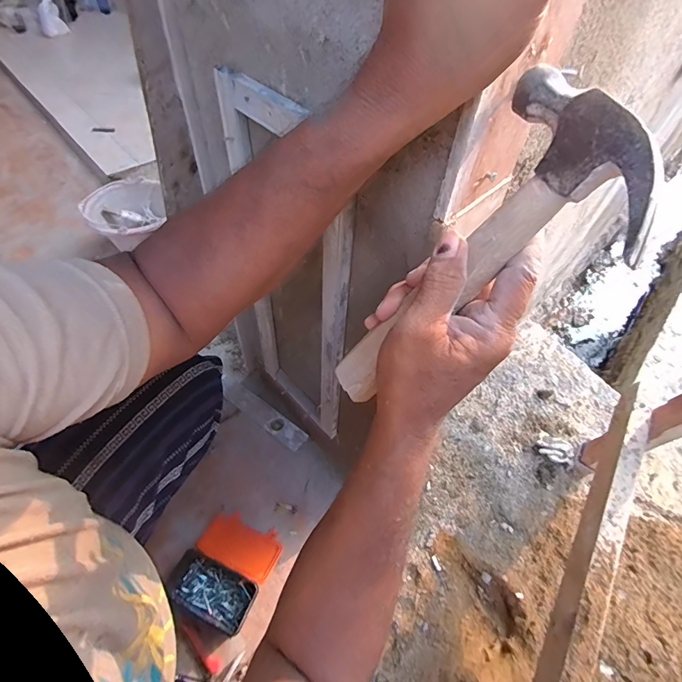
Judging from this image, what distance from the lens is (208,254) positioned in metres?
0.278

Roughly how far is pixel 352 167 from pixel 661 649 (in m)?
0.852

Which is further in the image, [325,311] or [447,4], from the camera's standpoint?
[325,311]

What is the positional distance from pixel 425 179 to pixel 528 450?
0.863 meters

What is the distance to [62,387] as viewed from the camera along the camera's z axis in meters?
0.241

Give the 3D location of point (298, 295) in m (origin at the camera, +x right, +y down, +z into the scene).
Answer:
(-0.060, -0.064, 0.560)

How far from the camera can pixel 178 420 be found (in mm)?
542

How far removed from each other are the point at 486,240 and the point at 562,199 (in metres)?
0.045

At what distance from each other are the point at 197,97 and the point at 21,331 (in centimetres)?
40.3

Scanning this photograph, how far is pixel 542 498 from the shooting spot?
88.1cm

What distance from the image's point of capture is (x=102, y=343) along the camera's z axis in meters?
0.260

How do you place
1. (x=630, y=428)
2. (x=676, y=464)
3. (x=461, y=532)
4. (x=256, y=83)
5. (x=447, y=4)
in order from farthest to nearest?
(x=676, y=464) → (x=461, y=532) → (x=630, y=428) → (x=256, y=83) → (x=447, y=4)

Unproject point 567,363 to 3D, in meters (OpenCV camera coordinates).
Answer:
(0.641, 0.063, 1.123)

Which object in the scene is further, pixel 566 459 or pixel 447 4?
pixel 566 459

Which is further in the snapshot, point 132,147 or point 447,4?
point 132,147

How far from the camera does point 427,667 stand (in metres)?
0.641

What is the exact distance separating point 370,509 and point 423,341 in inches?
4.98

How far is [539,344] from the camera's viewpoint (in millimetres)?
1135

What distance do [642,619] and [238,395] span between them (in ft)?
2.765

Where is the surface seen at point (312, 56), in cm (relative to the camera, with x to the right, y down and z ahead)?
(-2.3, -22.9, 31.8)

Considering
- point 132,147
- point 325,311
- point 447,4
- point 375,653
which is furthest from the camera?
point 132,147

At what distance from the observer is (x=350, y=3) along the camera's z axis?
0.892ft

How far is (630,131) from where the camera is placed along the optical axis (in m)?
0.192
